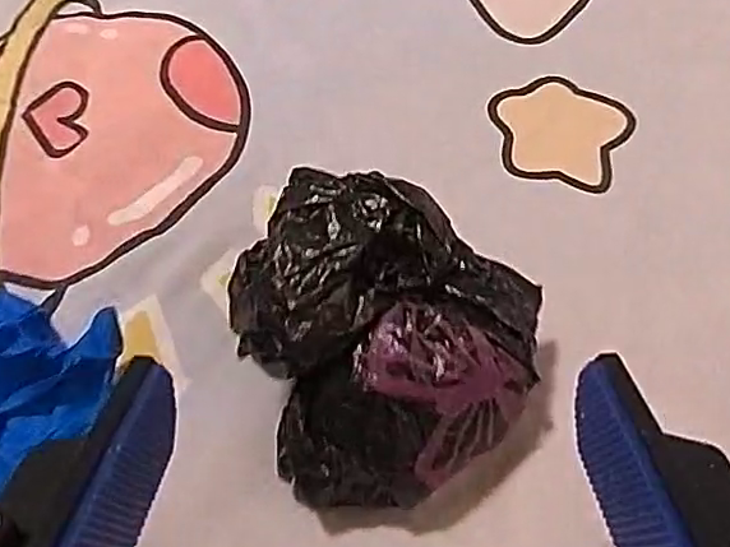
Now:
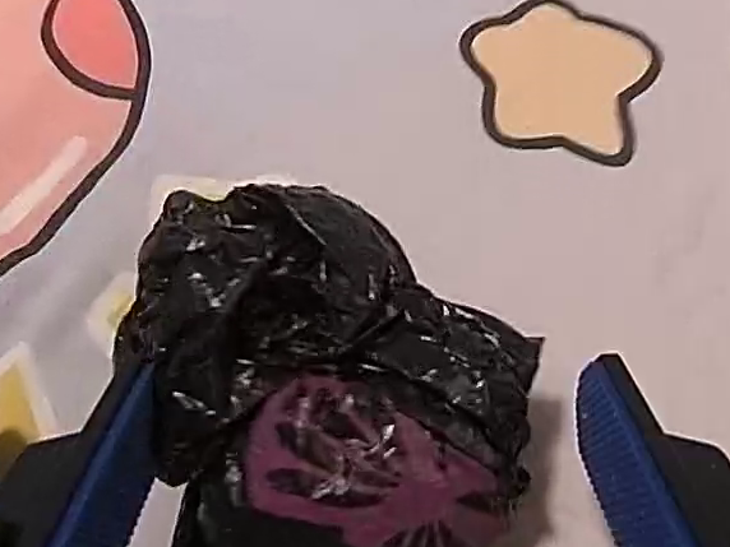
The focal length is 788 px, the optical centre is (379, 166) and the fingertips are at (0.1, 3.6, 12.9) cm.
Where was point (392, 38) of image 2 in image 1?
[437, 100]
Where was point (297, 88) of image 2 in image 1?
[366, 131]
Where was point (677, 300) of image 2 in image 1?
[636, 280]
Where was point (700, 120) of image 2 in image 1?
[661, 164]
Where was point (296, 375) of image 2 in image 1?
[399, 299]
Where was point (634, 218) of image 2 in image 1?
[608, 227]
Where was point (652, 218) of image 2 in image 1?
[621, 227]
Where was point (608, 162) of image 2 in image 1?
[591, 190]
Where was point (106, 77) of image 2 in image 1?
[215, 114]
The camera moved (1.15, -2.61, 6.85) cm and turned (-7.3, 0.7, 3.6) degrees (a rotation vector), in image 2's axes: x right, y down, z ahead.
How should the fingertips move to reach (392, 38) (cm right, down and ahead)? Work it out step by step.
In image 1: (437, 100)
Lens distortion: small
Corrected for the turn = (437, 100) rotated by (7.3, -0.7, -3.6) degrees = (421, -6)
Parallax in y = -6 - 38 = -44 px
Pixels from centre = -6 - 166 = -172 px
Depth = (focal length · move down - pixels from centre · move ahead) / parallax = (788 · (-2.61) - (-172) · 6.85) / (-44) = (-2056.68 - (-1178.2)) / (-44) = -878.48 / (-44) = 20.0 cm
Right of the camera = (x - centre x) · depth / focal length = (392 - 379) · 20.0 / 788 = 0.3 cm
Down from the camera = (y - centre y) · depth / focal length = (38 - 166) · 20.0 / 788 = -3.2 cm
Offset = (right, down, depth) - fingertips = (0.3, -3.2, 20.0) - (0.1, 3.6, 12.9) = (0.2, -6.8, 7.1) cm
Would the fingertips close on that exact spot? no
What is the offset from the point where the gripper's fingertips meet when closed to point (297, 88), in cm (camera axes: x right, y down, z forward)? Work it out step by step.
In image 1: (366, 131)
Lens distortion: small
Corrected for the turn = (366, 131) rotated by (7.3, -0.7, -3.6) degrees = (351, 31)
Parallax in y = 31 - 88 = -57 px
Pixels from centre = 31 - 166 = -135 px
Depth = (focal length · move down - pixels from centre · move ahead) / parallax = (788 · (-2.61) - (-135) · 6.85) / (-57) = (-2056.68 - (-924.75)) / (-57) = -1131.93 / (-57) = 19.9 cm
Right of the camera = (x - centre x) · depth / focal length = (297 - 379) · 19.9 / 788 = -2.1 cm
Down from the camera = (y - centre y) · depth / focal length = (88 - 166) · 19.9 / 788 = -2.0 cm
Offset = (right, down, depth) - fingertips = (-2.1, -2.0, 19.9) - (0.1, 3.6, 12.9) = (-2.2, -5.6, 7.0) cm
Would the fingertips close on that exact spot? no
